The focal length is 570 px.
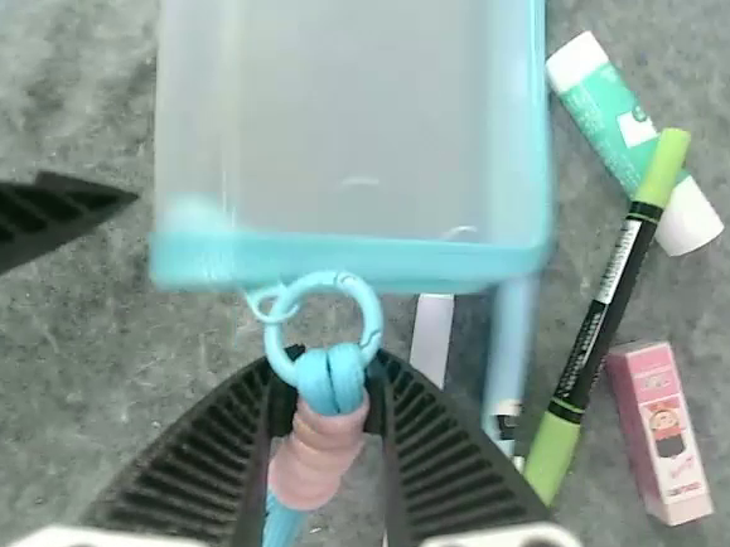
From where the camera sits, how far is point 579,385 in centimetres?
18.9

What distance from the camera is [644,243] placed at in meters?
0.19

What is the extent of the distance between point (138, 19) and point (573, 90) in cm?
15.0

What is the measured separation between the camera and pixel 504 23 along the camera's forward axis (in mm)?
203

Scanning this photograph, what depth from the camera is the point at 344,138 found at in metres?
0.19

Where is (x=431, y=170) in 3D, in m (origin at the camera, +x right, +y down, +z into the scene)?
(0.023, -0.035, 0.193)

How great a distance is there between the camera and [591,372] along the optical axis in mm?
190

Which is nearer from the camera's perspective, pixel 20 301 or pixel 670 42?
pixel 20 301

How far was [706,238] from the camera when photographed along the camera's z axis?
189mm

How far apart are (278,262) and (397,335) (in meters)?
0.06

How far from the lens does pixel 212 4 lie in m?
0.20

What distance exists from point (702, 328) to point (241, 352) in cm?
16.4

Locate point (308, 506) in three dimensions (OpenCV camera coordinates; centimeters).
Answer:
(-1.3, 5.5, 13.6)

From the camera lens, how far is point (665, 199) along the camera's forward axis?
18.7cm

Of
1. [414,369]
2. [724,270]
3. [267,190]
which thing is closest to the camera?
[414,369]

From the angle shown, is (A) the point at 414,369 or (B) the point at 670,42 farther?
(B) the point at 670,42

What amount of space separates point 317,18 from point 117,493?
16.9 cm

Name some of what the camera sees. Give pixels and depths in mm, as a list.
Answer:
- grey mat [30, 72]: 190 mm
- translucent blue pouch [347, 110]: 196 mm
- glue stick [623, 126]: 188 mm
